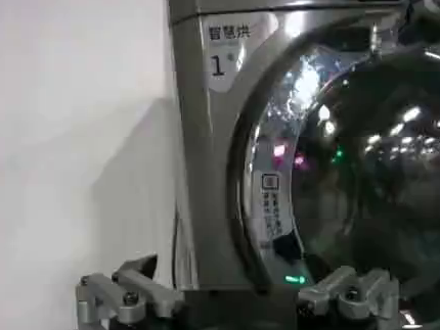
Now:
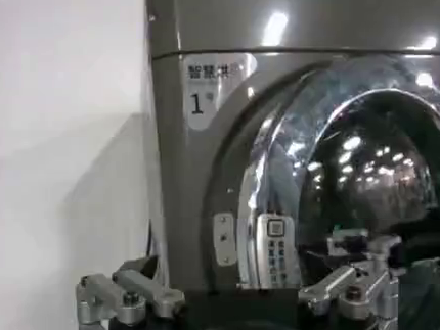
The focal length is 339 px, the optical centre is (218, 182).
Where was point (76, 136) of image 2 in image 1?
[102, 122]
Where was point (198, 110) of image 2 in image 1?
[218, 72]
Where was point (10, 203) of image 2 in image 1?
[42, 188]
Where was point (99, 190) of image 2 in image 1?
[126, 174]
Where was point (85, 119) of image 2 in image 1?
[111, 104]
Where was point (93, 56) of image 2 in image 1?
[117, 43]
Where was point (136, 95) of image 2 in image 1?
[160, 80]
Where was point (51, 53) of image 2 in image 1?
[77, 42]
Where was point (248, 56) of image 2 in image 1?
[268, 15]
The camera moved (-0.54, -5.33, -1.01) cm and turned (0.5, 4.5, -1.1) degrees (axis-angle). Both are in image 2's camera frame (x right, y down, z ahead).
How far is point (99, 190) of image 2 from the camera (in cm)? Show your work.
Same point in image 1: (126, 174)
Lens distortion: small
Corrected for the turn = (126, 174) rotated by (-0.5, -4.5, 1.1) degrees = (97, 175)
Disparity in y = 175 − 190 = -15 px
Pixels from centre = 175 − 182 = -7 px
Depth = (focal length × move down − pixels from centre × move ahead) ÷ disparity = (339 × (-5.33) − (-7) × (-1.01)) ÷ (-15) = (-1806.87 − 7.07) ÷ (-15) = -1813.94 ÷ (-15) = 120.9 cm
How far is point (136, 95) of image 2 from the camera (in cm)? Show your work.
Same point in image 1: (160, 80)
Lens distortion: small
Corrected for the turn = (160, 80) rotated by (-0.5, -4.5, 1.1) degrees = (134, 80)
Disparity in y = 80 − 95 = -15 px
Pixels from centre = 80 − 182 = -102 px
Depth = (focal length × move down − pixels from centre × move ahead) ÷ disparity = (339 × (-5.33) − (-102) × (-1.01)) ÷ (-15) = (-1806.87 − 103.02) ÷ (-15) = -1909.89 ÷ (-15) = 127.3 cm
